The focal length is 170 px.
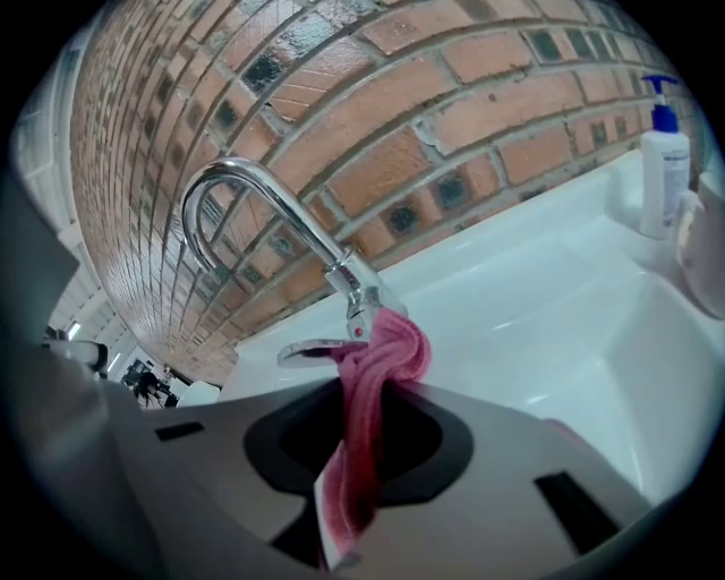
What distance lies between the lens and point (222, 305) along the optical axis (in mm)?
357

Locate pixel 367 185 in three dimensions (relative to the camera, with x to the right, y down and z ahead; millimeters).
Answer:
(7, -115, 176)

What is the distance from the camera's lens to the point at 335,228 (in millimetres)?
213

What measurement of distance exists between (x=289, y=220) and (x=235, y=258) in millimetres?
207

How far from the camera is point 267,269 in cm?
26.8

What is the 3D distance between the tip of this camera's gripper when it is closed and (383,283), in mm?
101

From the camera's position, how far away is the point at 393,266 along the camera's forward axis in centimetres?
23.3

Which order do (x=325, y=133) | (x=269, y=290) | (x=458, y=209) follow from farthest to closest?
(x=269, y=290), (x=458, y=209), (x=325, y=133)

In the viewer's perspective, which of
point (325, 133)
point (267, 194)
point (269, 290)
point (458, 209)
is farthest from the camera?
point (269, 290)

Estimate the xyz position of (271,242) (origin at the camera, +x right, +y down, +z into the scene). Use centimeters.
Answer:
(-13.6, -6.6, 23.6)

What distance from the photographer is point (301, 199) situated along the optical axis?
19.4cm

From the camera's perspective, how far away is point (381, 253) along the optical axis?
226mm

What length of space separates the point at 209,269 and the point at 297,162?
162 mm

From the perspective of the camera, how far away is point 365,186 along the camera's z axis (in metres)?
0.177

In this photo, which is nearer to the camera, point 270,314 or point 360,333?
point 360,333

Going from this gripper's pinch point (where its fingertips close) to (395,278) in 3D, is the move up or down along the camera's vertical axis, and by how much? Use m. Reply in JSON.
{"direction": "up", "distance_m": 0.065}

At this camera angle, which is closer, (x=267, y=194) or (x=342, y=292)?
(x=267, y=194)

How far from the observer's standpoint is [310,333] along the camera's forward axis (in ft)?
0.976

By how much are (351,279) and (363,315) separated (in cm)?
4.0

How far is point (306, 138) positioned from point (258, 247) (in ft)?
0.563

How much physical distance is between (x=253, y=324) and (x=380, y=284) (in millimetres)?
373

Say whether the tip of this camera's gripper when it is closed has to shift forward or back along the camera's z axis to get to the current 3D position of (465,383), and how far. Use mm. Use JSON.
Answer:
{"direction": "forward", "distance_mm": 25}

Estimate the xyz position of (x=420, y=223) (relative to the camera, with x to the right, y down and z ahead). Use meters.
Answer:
(0.072, -0.077, 0.195)

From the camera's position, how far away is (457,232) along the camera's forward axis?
19.3 centimetres

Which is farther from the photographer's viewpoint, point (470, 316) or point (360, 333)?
point (470, 316)

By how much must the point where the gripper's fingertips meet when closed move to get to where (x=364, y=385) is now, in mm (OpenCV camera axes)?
(8, 1, -21)

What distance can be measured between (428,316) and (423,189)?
147mm
